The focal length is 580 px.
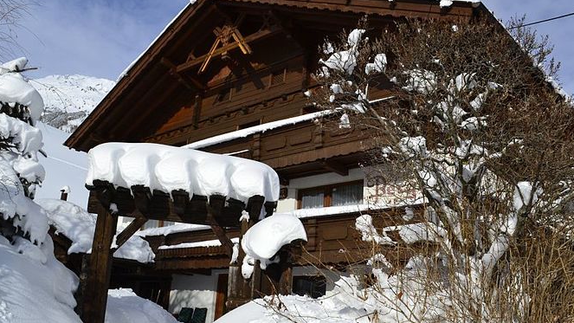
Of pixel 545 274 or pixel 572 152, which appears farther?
pixel 572 152

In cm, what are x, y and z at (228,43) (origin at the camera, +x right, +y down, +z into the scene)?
(-157, -318, 1567)

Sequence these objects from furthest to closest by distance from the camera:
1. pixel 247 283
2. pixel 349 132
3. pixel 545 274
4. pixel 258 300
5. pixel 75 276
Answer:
pixel 349 132, pixel 75 276, pixel 247 283, pixel 258 300, pixel 545 274

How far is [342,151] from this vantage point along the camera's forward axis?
1207 cm

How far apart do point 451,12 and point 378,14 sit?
1.71m

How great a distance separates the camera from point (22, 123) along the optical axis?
9.48 metres

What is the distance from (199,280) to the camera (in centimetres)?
1612

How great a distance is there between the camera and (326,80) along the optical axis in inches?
442

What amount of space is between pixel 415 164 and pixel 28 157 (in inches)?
246

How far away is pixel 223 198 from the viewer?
7848mm

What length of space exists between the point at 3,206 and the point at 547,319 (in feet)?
22.0

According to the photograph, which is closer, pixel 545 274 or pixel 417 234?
pixel 545 274

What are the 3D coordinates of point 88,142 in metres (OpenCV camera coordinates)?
(-6.49, -0.62, 19.03)

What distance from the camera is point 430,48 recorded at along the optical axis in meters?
9.30

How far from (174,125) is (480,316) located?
49.5 feet

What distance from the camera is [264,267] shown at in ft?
21.8

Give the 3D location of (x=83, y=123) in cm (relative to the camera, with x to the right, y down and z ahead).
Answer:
(-640, -120, 1827)

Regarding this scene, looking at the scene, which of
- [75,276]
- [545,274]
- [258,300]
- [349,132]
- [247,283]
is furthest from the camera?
[349,132]

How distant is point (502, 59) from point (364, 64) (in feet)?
10.0

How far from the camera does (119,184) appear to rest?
783cm

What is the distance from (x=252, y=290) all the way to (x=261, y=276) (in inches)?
7.4

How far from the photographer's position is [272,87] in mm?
15413

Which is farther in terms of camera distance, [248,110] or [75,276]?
[248,110]
